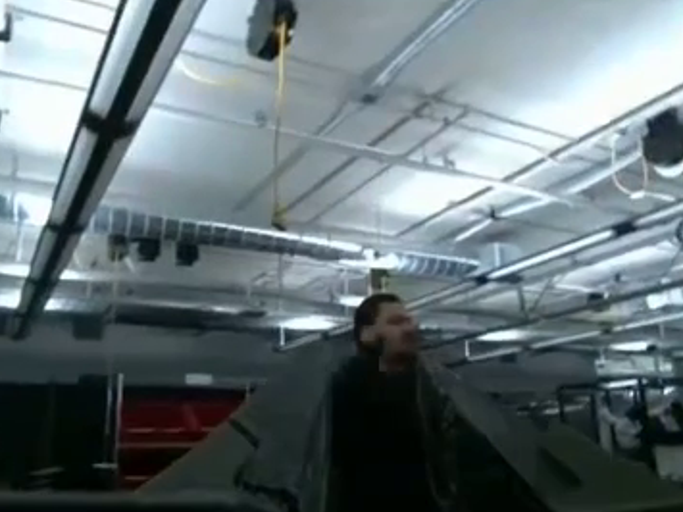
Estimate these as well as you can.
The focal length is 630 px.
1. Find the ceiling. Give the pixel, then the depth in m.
(476,199), 4.35 m
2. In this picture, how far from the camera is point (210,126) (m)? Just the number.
3.36
